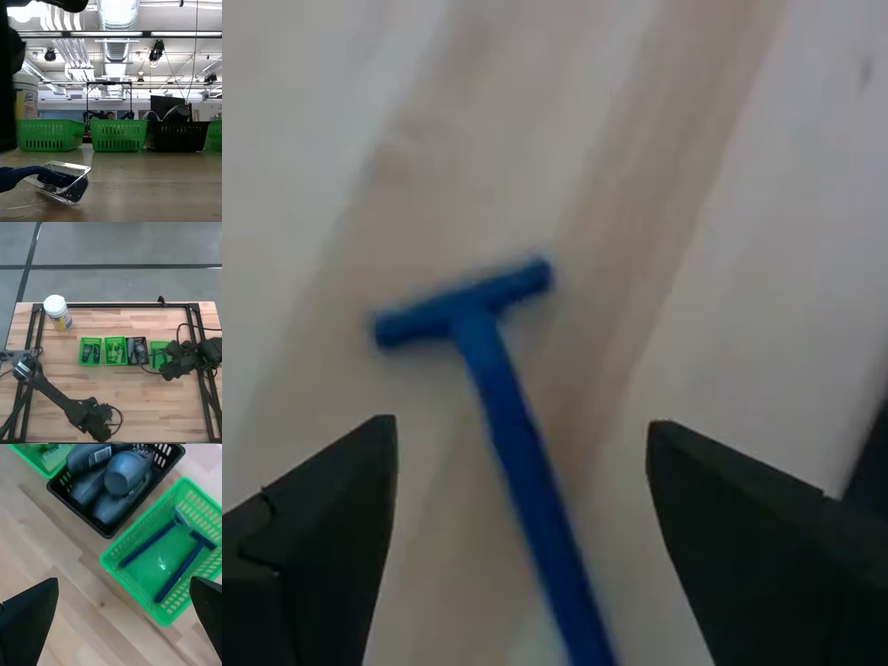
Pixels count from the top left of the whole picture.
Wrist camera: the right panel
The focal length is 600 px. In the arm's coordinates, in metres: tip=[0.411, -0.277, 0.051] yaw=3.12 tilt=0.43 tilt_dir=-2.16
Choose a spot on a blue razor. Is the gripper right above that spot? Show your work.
Blue razor: pixel (502, 398)
Going straight down, the gripper lands at: (482, 422)
Error right in the picture ≈ 0.005 m
Error up in the picture ≈ 0.006 m
Picture right, in the arm's axes = (cos(yaw), sin(yaw)) = (cos(3.12), sin(3.12)) = (-1.000, 0.022)
Picture up, in the arm's axes = (-sin(yaw), cos(yaw)) = (-0.022, -1.000)
Move = error right × picture right + error up × picture up = 0.005 × (-1.000, 0.022) + 0.006 × (-0.022, -1.000) = (-0.005, -0.006) m
New position = tip + move = (0.411, -0.277) + (-0.005, -0.006) = (0.406, -0.283) m
Length of the move = √((-0.005)² + (-0.006)²) = 0.008 m
Lined up (within 0.02 m)? 0.008 < 0.02, so yes
